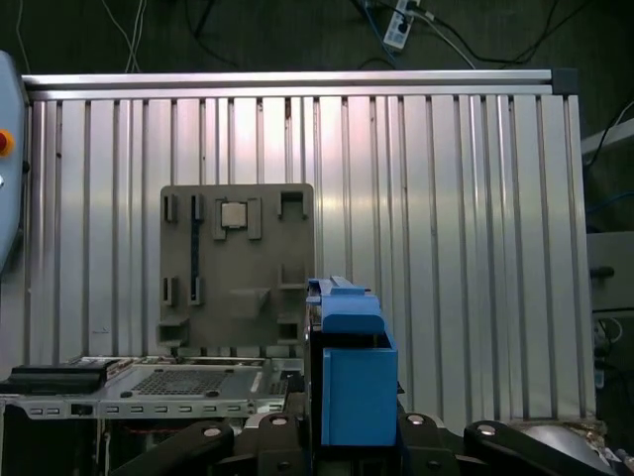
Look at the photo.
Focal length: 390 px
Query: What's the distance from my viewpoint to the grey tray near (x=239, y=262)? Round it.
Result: approximately 21 inches
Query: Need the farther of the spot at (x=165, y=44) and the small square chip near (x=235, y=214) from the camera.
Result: the spot at (x=165, y=44)
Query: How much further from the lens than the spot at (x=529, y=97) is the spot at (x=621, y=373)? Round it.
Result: approximately 31 inches
